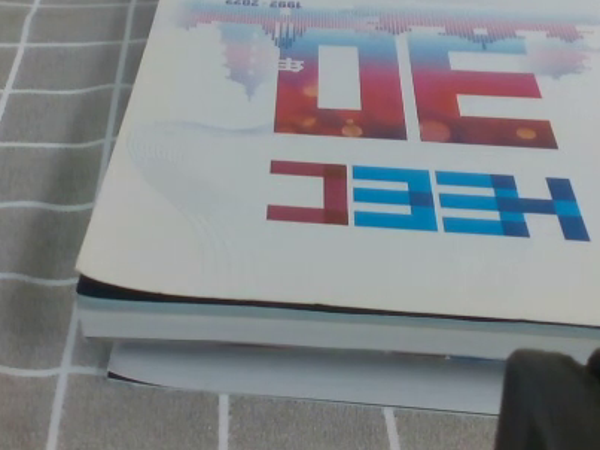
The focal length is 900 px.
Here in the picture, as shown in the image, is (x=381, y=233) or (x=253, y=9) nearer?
(x=381, y=233)

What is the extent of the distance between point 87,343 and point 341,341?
0.270 ft

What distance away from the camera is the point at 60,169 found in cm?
34.2

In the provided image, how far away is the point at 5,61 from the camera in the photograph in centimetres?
39.9

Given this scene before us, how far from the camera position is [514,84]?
13.04 inches

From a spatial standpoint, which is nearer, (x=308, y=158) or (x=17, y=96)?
(x=308, y=158)

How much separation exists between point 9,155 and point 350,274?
0.531 ft

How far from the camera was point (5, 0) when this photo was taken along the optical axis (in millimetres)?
439

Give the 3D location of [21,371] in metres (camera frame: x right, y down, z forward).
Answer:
(-0.084, 0.044, 0.269)

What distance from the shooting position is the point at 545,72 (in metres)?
0.34

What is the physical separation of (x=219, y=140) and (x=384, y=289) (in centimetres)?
8.7

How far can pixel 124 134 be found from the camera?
0.31m

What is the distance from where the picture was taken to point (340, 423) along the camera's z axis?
25.7 centimetres

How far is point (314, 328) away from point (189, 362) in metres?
0.04

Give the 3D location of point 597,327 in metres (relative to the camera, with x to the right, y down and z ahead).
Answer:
(0.077, 0.027, 0.244)

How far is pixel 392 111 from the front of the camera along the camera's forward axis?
31.8 centimetres

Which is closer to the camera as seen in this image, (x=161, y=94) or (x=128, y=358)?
(x=128, y=358)

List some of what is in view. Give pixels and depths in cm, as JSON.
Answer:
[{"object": "large white HEEC book", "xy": [401, 111], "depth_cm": 31.8}]
